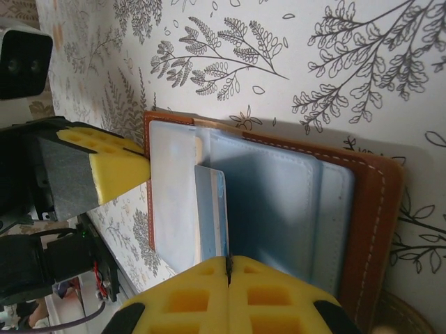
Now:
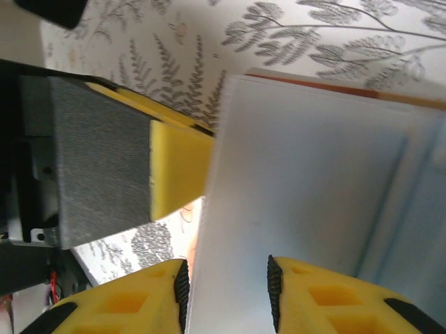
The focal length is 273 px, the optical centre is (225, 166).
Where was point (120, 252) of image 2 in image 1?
[129, 239]
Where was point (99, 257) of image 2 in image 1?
[119, 245]
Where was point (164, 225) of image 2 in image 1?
[146, 215]
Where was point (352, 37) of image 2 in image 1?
[206, 63]
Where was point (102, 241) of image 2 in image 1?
[118, 232]
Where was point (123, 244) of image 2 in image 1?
[129, 233]
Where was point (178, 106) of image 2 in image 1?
[138, 122]
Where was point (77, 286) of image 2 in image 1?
[109, 271]
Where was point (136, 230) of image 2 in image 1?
[134, 220]
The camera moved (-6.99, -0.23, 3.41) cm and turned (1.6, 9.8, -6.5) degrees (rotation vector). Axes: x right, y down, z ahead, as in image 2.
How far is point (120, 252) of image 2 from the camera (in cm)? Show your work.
In image 1: (129, 239)
Lens distortion: small
With the camera's turn undone = (129, 239) rotated by (-1.6, -9.8, 6.5) degrees = (63, 238)
Disparity in x = 63 - 120 = -57 px
Pixels from centre = 63 - 225 = -162 px
Depth = (focal length * move right - pixels from centre * move ahead) / disparity = (273 * (-6.99) - (-162) * 3.41) / (-57) = (-1908.27 - (-552.42)) / (-57) = -1355.85 / (-57) = 23.8 cm
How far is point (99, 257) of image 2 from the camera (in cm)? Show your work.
In image 1: (119, 245)
Lens distortion: small
With the camera's turn undone = (119, 245) rotated by (-1.6, -9.8, 6.5) degrees = (50, 244)
Disparity in x = 50 - 99 = -49 px
Pixels from centre = 50 - 225 = -175 px
Depth = (focal length * move right - pixels from centre * move ahead) / disparity = (273 * (-6.99) - (-175) * 3.41) / (-49) = (-1908.27 - (-596.75)) / (-49) = -1311.52 / (-49) = 26.8 cm
